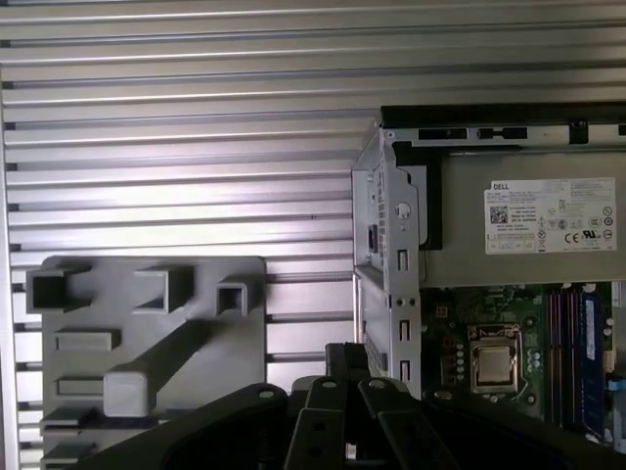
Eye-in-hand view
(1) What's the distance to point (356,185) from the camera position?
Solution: The depth is 0.366 metres.
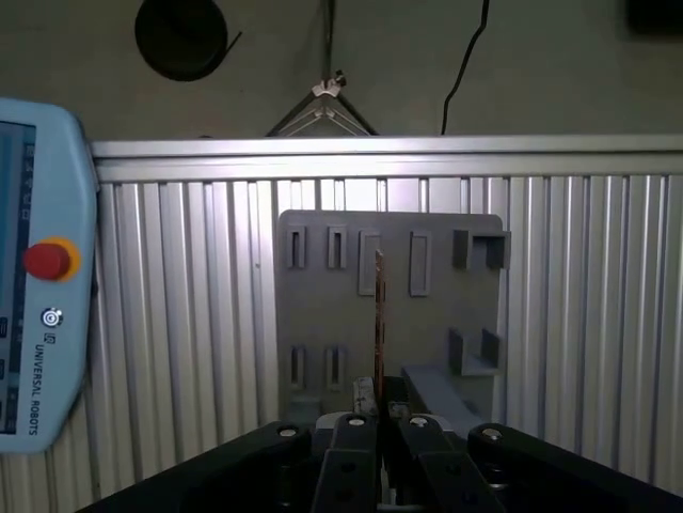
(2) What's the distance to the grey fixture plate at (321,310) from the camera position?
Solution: The depth is 0.387 metres.
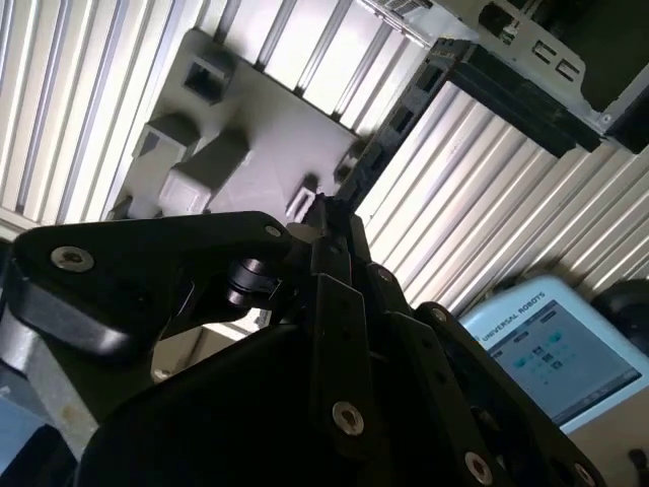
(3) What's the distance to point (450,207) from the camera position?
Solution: The depth is 0.398 metres.
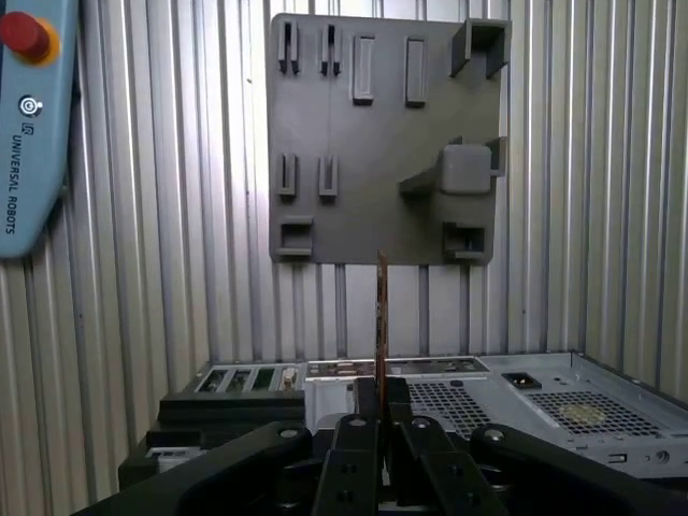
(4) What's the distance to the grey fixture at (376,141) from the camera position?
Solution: The depth is 0.376 metres.
